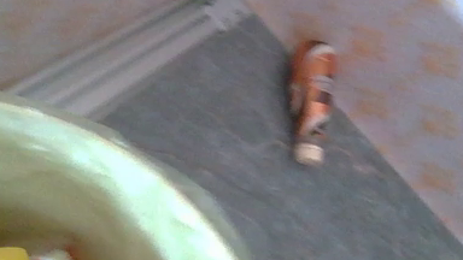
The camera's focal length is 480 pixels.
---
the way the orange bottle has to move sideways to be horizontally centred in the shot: left.
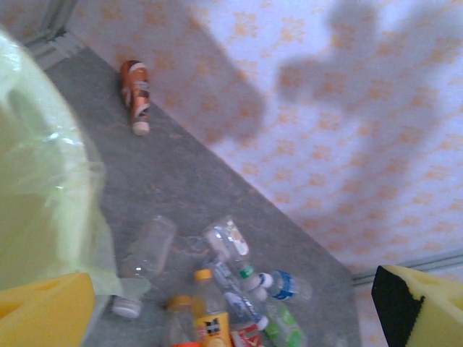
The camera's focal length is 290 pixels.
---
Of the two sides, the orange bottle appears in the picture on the left.
